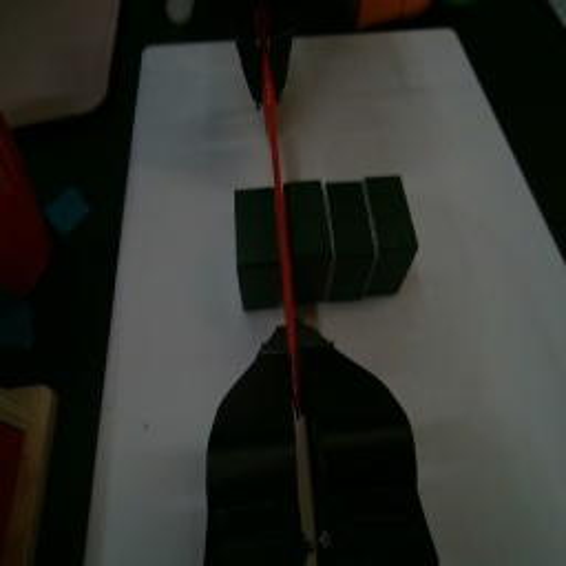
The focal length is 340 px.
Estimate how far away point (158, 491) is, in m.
0.15
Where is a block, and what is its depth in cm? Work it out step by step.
Pixel: (350, 231)
Opposite edges: (334, 240), (372, 240)
Span in pixels = 372 − 334 = 38 px
True span ≈ 1.8 cm
Depth = focal length × true span ÷ span in pixels = 340 × 1.8 ÷ 38 = 16.1 cm
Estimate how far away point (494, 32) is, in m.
0.30
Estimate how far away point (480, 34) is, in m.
0.30
